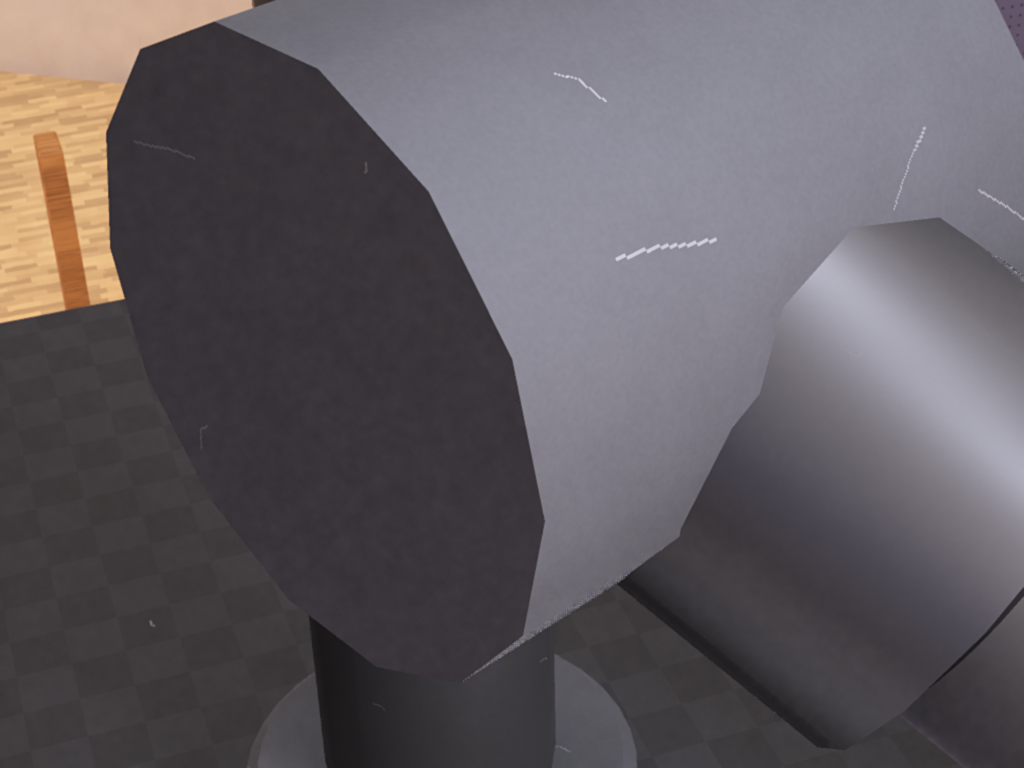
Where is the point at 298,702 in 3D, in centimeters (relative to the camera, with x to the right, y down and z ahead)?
(-6.5, 9.7, 56.2)

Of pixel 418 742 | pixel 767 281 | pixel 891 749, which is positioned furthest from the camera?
pixel 891 749

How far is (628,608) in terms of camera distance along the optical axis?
0.647 meters

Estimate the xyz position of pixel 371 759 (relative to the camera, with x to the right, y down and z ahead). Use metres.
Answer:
(-0.038, 0.102, 0.504)

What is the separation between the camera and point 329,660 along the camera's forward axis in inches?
19.53

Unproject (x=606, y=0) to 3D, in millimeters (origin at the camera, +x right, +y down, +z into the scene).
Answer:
(11, -46, 220)

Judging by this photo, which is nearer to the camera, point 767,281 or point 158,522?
point 767,281

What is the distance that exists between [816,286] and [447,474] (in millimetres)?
50

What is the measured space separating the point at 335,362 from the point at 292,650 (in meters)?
0.425

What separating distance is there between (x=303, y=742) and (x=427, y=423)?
1.162 feet

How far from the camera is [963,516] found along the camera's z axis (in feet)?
0.722

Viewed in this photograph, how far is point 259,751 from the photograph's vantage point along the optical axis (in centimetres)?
54.5

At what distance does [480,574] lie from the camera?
0.217 m

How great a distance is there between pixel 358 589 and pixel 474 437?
45 millimetres

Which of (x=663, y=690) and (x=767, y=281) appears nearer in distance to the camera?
(x=767, y=281)

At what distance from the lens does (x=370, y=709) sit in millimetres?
493

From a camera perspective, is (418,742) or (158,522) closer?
(418,742)

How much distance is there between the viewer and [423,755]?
497 millimetres

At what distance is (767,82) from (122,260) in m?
0.093

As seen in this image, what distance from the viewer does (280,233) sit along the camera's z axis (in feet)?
0.722

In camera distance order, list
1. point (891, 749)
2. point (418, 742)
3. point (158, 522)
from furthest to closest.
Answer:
point (158, 522)
point (891, 749)
point (418, 742)

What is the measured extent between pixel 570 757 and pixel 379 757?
65mm

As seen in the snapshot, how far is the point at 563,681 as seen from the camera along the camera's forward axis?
22.30 inches
